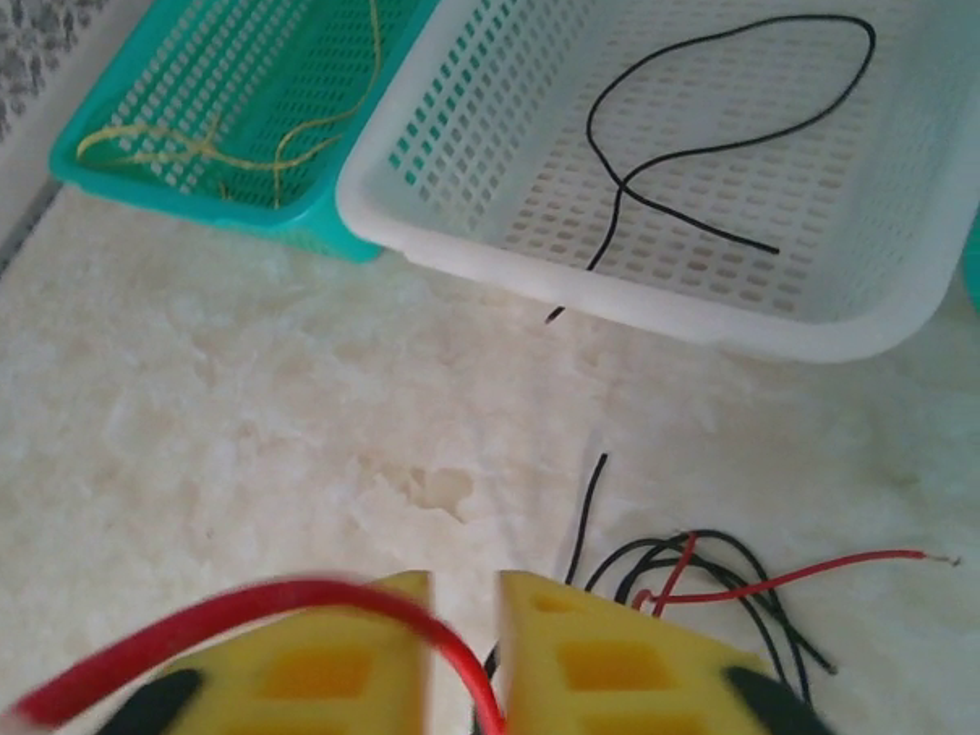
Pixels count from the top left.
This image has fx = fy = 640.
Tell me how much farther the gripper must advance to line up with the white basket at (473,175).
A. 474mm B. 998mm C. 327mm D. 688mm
C.

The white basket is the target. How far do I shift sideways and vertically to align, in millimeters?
Right by 8mm / up by 6mm

